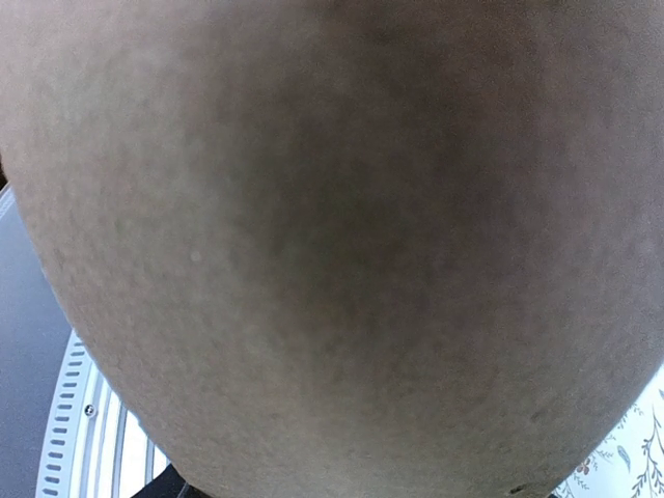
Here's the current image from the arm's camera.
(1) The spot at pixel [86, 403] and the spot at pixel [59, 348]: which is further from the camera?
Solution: the spot at pixel [59, 348]
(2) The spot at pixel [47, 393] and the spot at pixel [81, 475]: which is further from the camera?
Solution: the spot at pixel [47, 393]
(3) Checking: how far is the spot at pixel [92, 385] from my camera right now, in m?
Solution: 0.240 m
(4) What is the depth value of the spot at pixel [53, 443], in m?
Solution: 0.197 m
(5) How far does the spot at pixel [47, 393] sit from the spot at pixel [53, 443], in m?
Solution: 0.053 m
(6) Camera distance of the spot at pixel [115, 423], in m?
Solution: 0.217 m
